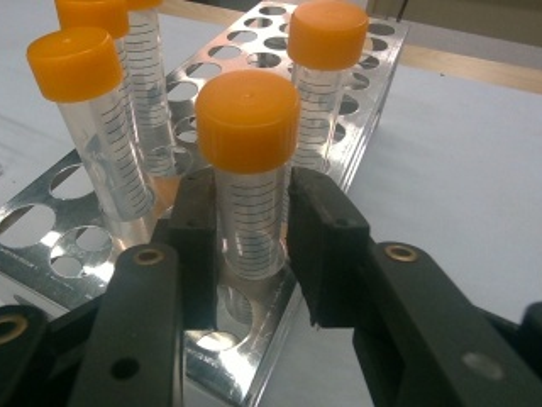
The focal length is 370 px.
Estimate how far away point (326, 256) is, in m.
0.076
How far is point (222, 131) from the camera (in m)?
0.061
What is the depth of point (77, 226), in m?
0.119
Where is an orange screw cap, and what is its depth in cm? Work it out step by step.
Pixel: (73, 61)
Opposite edges: (35, 78), (116, 51)
Size in pixels = sqrt((116 - 35)**2 + (78 - 51)**2) = 85 px
Real size ~ 2.0 cm
Depth = focal length * real size / size in pixels = 370 * 2.0 / 85 = 8.7 cm
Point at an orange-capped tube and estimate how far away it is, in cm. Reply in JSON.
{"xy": [248, 99], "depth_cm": 6.4}
